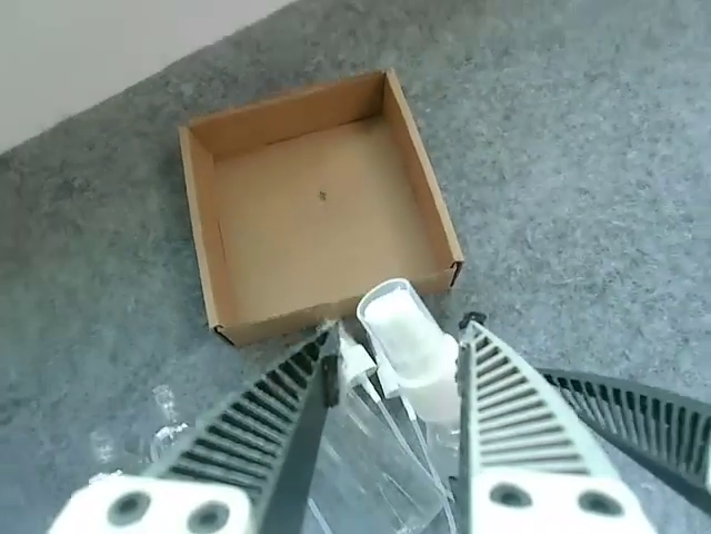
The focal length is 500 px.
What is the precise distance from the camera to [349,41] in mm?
417

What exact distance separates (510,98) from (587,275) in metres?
0.15

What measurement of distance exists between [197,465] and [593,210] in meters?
0.33

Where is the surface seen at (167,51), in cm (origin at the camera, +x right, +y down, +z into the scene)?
(-15.5, -17.6, 41.5)

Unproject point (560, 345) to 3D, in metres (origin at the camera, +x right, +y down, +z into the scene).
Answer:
(0.127, 0.049, 0.311)

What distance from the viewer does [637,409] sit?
148 millimetres

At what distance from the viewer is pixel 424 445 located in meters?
0.30

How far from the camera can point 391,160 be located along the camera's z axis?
369 mm

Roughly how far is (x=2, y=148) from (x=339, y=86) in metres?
0.28

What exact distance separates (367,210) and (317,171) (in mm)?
50

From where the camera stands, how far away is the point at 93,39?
37.8 centimetres

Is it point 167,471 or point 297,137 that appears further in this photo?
point 297,137

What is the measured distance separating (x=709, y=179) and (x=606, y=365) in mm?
155

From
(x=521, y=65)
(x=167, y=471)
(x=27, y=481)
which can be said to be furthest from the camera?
(x=521, y=65)

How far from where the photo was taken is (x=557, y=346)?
31.1 cm

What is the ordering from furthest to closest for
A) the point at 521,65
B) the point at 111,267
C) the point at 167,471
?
the point at 521,65, the point at 111,267, the point at 167,471

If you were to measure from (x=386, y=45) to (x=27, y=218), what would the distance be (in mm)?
310

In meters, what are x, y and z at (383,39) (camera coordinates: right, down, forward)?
(0.024, -0.186, 0.415)

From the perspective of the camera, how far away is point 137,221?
14.54 inches

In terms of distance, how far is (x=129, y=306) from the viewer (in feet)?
1.13

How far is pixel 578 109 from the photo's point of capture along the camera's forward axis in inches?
14.72

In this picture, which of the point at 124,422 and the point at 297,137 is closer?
the point at 124,422

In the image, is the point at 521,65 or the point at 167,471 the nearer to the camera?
the point at 167,471
